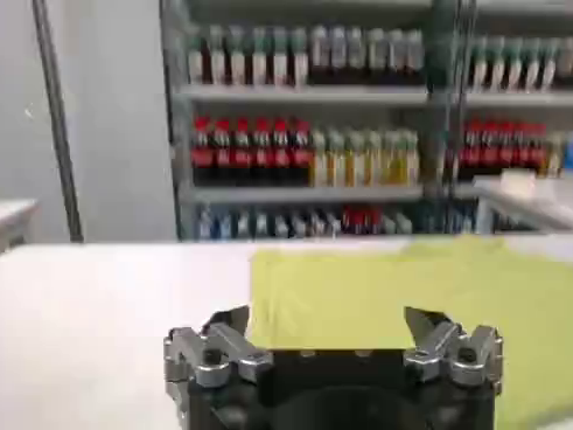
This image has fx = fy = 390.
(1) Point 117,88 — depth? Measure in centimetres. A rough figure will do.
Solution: Roughly 178 centimetres.
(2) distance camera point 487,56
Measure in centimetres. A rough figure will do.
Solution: Roughly 136 centimetres.
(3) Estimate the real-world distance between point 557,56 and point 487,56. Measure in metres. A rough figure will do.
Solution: Roughly 0.31 metres.
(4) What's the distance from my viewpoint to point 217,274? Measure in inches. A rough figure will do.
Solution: Roughly 21 inches.
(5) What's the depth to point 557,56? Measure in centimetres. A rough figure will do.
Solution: Roughly 142 centimetres.
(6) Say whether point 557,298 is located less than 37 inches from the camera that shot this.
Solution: Yep.
